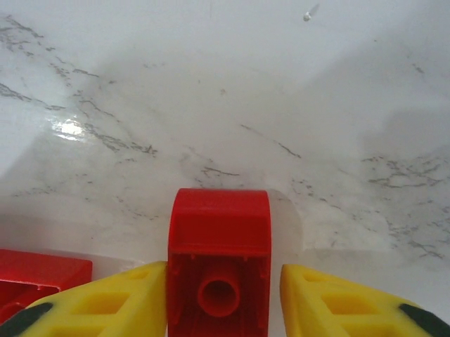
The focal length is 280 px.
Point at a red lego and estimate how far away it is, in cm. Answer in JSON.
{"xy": [219, 234], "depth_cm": 8.6}
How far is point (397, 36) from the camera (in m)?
0.098
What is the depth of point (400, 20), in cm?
9.8
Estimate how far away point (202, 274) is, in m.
0.089
